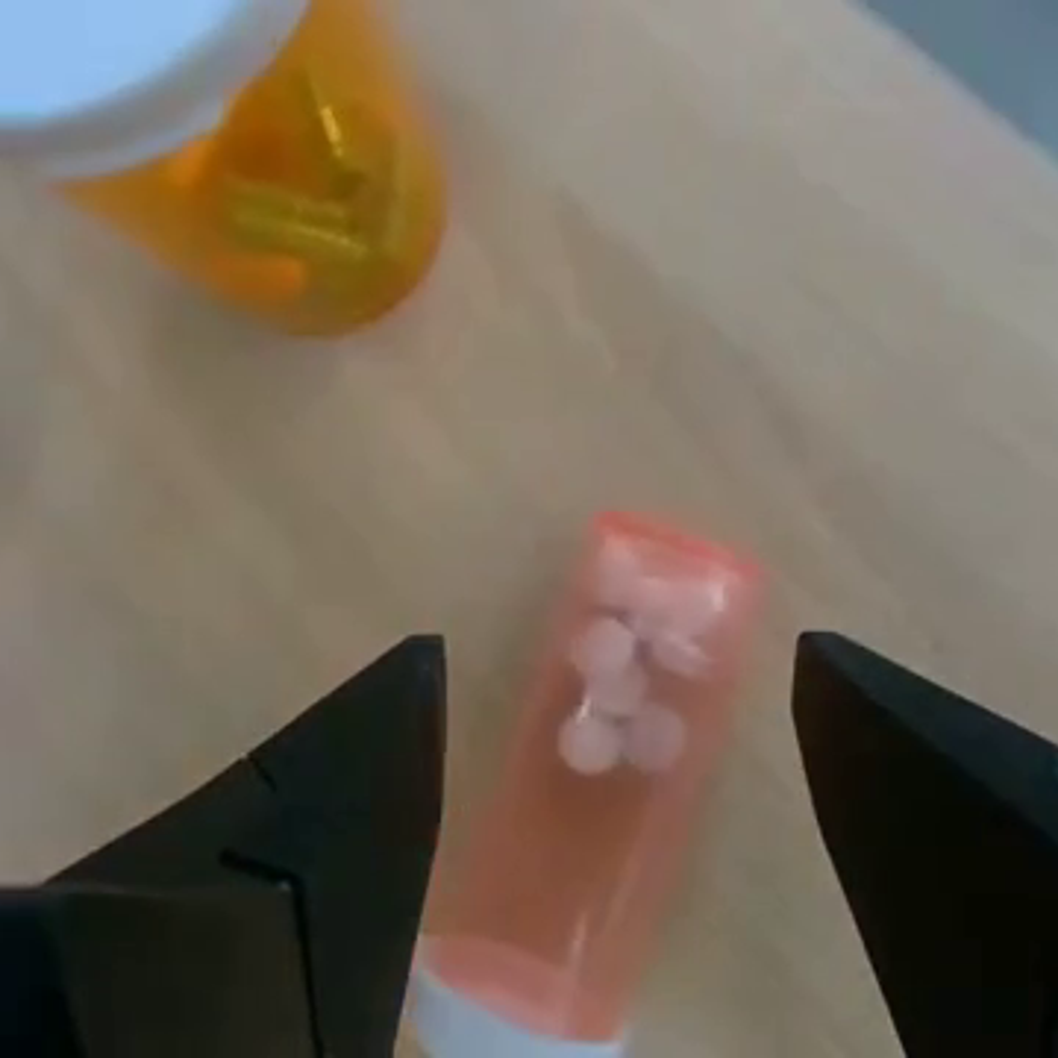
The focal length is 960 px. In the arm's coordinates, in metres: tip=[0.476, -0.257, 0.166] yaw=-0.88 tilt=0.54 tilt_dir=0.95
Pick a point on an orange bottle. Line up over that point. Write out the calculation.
Orange bottle: pixel (574, 771)
Where the gripper would land: (651, 683)
Offset right in the image ≈ -0.011 m
Offset up in the image ≈ -0.012 m
Image right, in the arm's axes = (cos(yaw), sin(yaw)) = (cos(-0.88), sin(-0.88)) = (0.637, -0.771)
Image up, in the arm's axes = (-sin(yaw), cos(yaw)) = (0.771, 0.637)
Move = offset right * image right + offset up * image up = -0.011 * (0.637, -0.771) + (-0.012) * (0.771, 0.637) = (-0.016, 0.001) m
New position = tip + move = (0.476, -0.257) + (-0.016, 0.001) = (0.460, -0.256) m
Distance to move = sqrt((-0.016)^2 + 0.001^2) = 0.016 m
Lined up before moving (within 0.02 m)? 0.016 < 0.02, so yes
